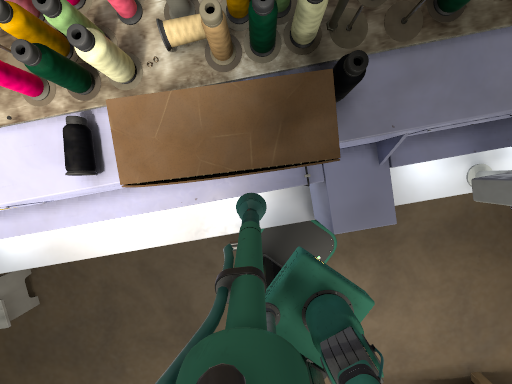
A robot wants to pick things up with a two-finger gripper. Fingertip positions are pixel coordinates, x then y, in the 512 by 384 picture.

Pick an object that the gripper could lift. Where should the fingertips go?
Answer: [[62, 153], [104, 146]]

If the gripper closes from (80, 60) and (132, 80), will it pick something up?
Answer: No

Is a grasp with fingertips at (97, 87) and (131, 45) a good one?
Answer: No

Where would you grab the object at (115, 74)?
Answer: [[84, 69], [107, 28]]

